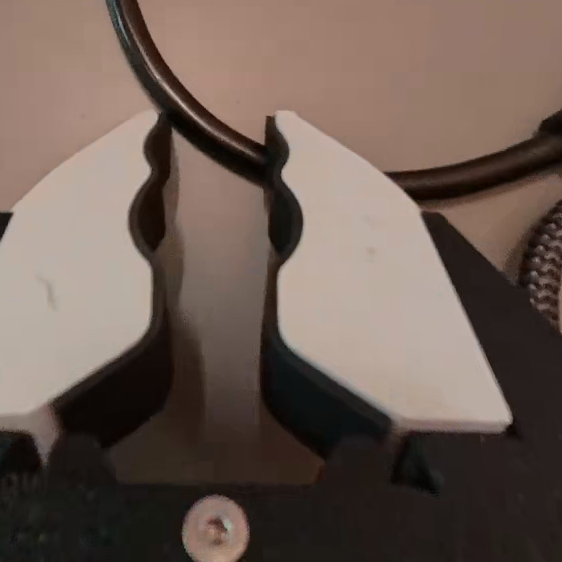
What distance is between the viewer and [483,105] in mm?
148

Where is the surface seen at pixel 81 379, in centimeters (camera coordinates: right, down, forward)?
(-2.5, 1.1, 6.8)

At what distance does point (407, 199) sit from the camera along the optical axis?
0.324 ft

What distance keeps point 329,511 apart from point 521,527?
0.020 metres

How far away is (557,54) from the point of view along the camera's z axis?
0.493 feet

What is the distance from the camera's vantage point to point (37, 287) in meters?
0.077

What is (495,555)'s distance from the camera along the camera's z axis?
0.057m

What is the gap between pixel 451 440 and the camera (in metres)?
0.069

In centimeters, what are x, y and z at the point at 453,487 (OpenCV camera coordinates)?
(1.7, 2.0, 6.5)

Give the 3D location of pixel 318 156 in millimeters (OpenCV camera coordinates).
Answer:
(7, -26, 107)

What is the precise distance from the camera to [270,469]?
144 millimetres

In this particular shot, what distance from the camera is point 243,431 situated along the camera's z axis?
14.3 cm

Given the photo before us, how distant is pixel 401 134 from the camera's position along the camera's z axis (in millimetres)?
146
